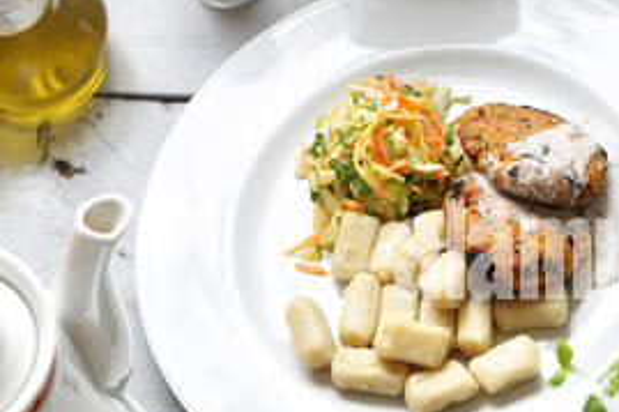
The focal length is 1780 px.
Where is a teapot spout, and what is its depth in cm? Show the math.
Pixel: (95, 291)
Endpoints: (93, 201), (102, 387)
Apparent size = √((102 - 93)² + (387 - 201)²) = 186 px
Physical size ≈ 7.3 cm
Depth = focal length · physical size / apparent size = 1780 · 7.3 / 186 = 69.9 cm
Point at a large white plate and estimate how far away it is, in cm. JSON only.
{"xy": [268, 212], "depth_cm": 89.2}
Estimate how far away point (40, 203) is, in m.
0.909
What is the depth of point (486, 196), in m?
0.869
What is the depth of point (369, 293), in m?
0.852
